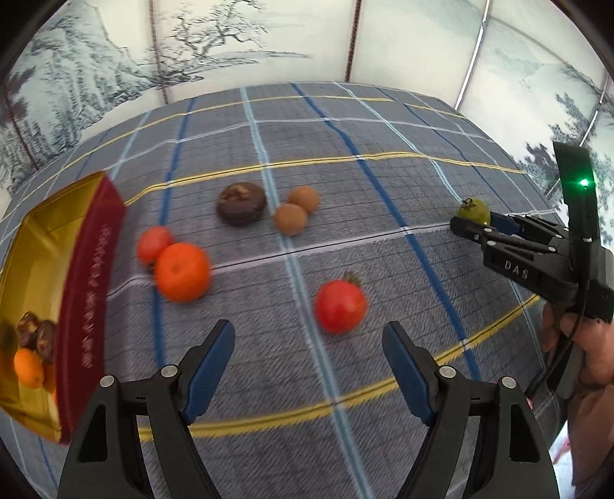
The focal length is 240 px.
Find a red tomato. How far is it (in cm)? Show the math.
Location: (340, 306)
Edges: (330, 280), (350, 331)
Size in pixels = √((350 - 330)² + (331 - 280)²) = 55 px
Physical size ≈ 3.2 cm
Distance = focal length · physical size / size in pixels = 240 · 3.2 / 55 = 14.0 cm
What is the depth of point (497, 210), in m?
0.231
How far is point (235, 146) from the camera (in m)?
0.249
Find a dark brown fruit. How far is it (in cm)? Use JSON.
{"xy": [241, 203], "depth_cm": 16.9}
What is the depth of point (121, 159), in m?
0.240
